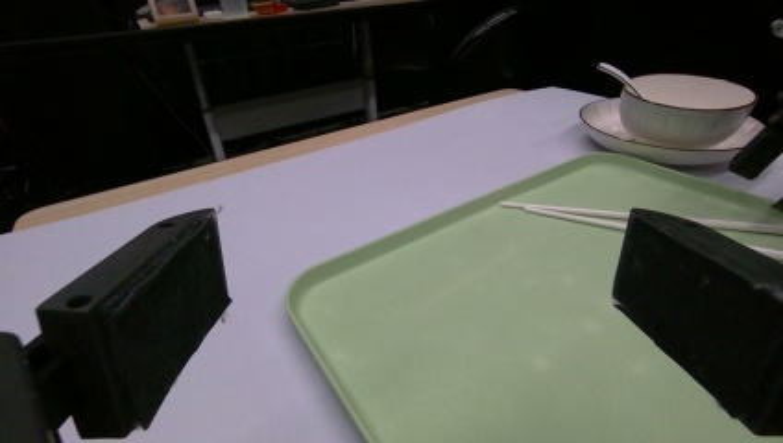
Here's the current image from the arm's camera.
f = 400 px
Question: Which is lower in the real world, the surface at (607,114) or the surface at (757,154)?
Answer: The surface at (607,114) is lower.

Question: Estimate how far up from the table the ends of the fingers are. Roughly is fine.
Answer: The tips are 131 millimetres up.

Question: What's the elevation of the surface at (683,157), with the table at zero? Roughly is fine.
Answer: It's 23 millimetres up.

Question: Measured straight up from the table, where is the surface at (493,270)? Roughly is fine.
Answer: Its height is 0 millimetres.

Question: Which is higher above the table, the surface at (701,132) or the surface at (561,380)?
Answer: It's the surface at (701,132).

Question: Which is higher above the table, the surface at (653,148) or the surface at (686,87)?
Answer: It's the surface at (686,87).

